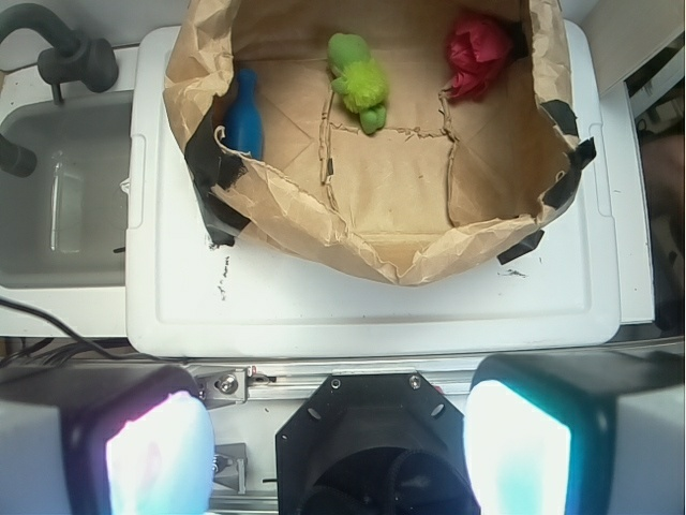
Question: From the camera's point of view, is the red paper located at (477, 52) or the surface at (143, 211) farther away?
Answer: The surface at (143, 211).

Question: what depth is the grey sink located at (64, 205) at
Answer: 30.5 cm.

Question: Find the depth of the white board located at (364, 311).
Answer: 28.4 cm.

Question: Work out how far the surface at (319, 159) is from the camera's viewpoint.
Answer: 29.2 cm.

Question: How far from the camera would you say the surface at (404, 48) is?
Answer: 29.9 cm.

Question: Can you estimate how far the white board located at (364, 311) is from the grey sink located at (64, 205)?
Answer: 28.3 cm.

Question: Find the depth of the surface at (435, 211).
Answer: 28.8 cm.

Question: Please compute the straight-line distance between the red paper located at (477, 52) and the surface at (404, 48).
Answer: 7.3 cm.

